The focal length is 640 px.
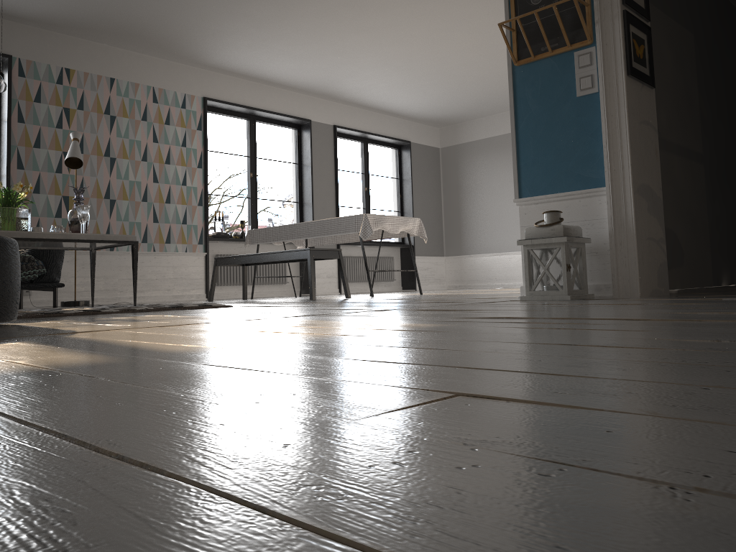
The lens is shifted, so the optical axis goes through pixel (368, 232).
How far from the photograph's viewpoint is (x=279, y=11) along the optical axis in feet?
21.8

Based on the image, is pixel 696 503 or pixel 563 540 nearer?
pixel 563 540

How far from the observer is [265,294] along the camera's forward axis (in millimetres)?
9060

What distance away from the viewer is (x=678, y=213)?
506 centimetres

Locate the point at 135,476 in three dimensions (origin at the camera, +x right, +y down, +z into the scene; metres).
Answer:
(-0.14, 0.14, 0.37)

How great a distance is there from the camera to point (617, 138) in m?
3.37

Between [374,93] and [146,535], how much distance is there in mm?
9564

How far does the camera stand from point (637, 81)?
3.49m

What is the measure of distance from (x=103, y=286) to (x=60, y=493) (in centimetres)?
736

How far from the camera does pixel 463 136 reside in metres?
11.5

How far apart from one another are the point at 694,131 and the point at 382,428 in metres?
5.89

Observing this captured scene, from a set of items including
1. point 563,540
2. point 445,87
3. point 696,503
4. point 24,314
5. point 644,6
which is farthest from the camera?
point 445,87

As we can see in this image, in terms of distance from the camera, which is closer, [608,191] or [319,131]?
[608,191]

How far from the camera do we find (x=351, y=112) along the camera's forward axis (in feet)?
33.6

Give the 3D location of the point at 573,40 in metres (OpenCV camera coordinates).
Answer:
(1.16, -1.09, 3.60)

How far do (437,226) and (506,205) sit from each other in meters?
1.39

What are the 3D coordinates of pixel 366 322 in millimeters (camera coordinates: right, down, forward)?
(-3, 267, 1888)

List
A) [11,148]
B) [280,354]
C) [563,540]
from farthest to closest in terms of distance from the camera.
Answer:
[11,148] > [280,354] > [563,540]

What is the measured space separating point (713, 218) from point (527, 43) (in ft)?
10.2

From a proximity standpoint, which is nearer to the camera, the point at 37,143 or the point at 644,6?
the point at 644,6

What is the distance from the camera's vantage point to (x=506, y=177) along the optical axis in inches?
426

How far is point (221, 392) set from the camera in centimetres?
67

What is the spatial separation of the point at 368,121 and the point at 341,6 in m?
3.95
